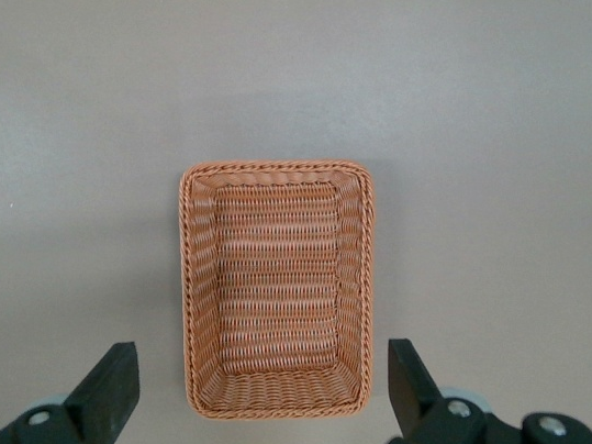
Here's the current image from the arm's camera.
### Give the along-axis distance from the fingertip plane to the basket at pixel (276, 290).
Around 16.4 inches.

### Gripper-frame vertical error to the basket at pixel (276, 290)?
Down by 4.9 inches.

